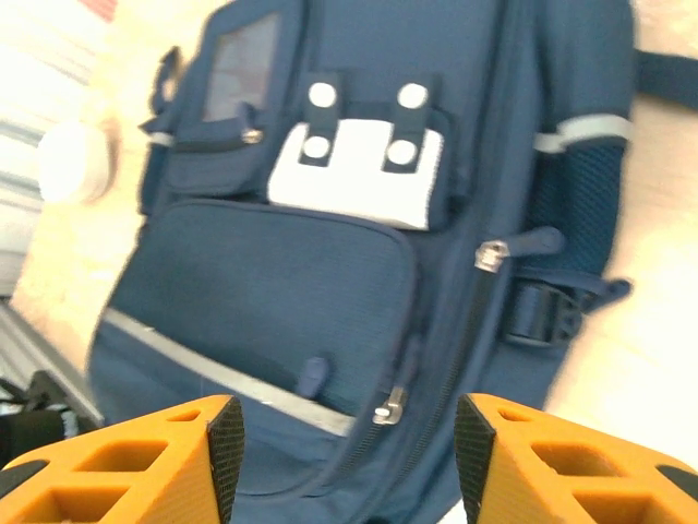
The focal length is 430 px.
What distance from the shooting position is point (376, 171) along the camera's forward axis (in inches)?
9.53

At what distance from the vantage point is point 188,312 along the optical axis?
0.271m

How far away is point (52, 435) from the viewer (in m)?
0.432

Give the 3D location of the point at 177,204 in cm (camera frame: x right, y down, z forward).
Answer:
(-13.0, -4.2, 31.8)

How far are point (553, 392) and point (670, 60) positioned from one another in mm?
203

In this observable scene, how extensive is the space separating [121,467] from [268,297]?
6.72 inches

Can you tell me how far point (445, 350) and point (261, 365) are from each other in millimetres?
96

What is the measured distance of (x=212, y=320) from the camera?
0.847ft

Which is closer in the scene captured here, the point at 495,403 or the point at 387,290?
the point at 495,403

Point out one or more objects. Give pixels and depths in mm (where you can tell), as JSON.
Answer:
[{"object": "dark plastic buckle", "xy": [545, 310], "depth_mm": 209}, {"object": "pale grey reflective strip", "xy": [207, 366], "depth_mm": 242}, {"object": "mesh side pocket", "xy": [584, 186]}, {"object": "zip pulls", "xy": [384, 409], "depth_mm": 186}]

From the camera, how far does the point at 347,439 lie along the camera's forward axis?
18.0 centimetres

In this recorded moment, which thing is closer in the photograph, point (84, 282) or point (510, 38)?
point (510, 38)

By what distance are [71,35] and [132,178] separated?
0.968 feet

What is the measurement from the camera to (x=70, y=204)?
0.576 meters

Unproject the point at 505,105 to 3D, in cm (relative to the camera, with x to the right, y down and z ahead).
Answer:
(8.1, -8.1, 22.2)

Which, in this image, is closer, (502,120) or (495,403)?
(495,403)

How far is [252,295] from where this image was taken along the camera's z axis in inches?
9.78

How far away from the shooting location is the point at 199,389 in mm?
241
